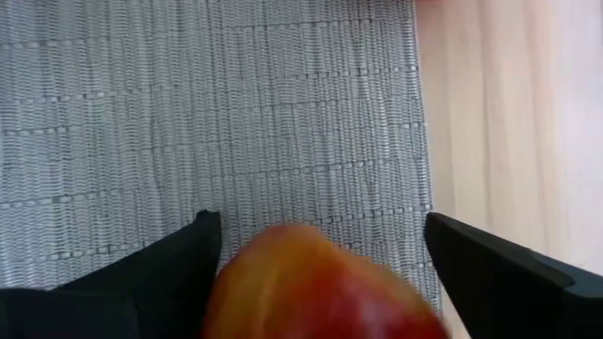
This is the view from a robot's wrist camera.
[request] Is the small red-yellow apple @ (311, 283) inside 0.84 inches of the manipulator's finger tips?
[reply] no
